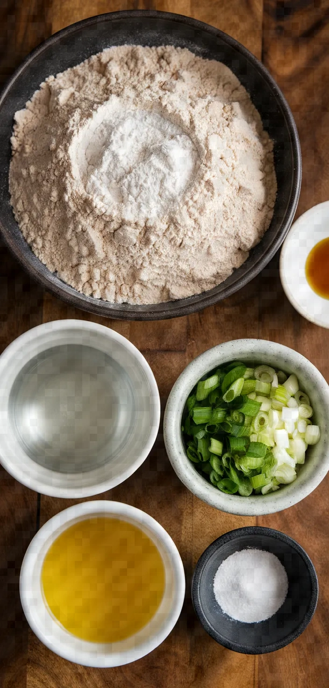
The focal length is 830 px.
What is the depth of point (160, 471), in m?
0.589
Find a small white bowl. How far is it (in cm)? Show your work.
Pixel: (67, 638)
Edges: (20, 582), (182, 598)
Apparent size = sqrt((182 - 20)**2 + (598 - 582)**2) = 163 px
Real size ~ 10.5 cm
Depth = focal length * real size / apparent size = 830 * 10.5 / 163 = 53.5 cm
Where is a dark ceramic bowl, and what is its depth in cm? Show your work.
Pixel: (283, 616)
Edges: (232, 649), (282, 533)
Apparent size = sqrt((282 - 232)**2 + (649 - 533)**2) = 126 px
Real size ~ 8.5 cm
Depth = focal length * real size / apparent size = 830 * 8.5 / 126 = 56.0 cm
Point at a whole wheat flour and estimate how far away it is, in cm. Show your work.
Pixel: (142, 173)
Edges: (11, 169), (274, 179)
Apparent size = sqrt((274 - 11)**2 + (179 - 169)**2) = 263 px
Real size ~ 17.3 cm
Depth = focal length * real size / apparent size = 830 * 17.3 / 263 = 54.6 cm
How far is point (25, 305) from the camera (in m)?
0.601
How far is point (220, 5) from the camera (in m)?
0.605
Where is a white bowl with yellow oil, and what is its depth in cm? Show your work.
Pixel: (115, 590)
Edges: (101, 665), (104, 500)
Apparent size = sqrt((104 - 101)**2 + (665 - 500)**2) = 165 px
Real size ~ 11.0 cm
Depth = focal length * real size / apparent size = 830 * 11.0 / 165 = 55.3 cm
